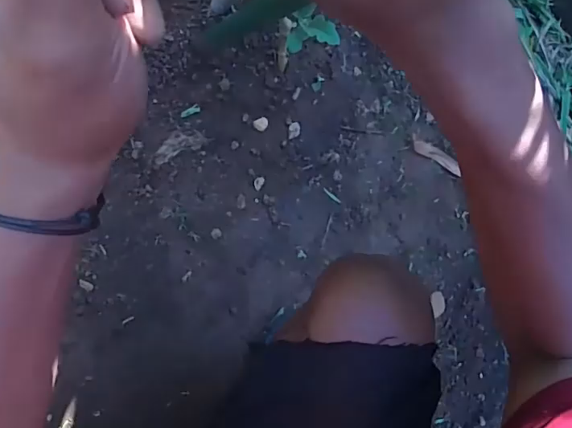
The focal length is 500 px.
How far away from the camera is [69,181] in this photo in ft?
0.493

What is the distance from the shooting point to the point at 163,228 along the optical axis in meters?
0.735

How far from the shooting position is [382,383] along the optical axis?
1.172ft

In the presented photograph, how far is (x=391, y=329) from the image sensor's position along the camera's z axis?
36.2cm

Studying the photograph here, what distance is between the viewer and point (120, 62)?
0.375ft

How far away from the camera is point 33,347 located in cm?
20.0

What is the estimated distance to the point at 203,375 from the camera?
75.3 cm

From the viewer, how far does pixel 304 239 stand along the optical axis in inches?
33.77
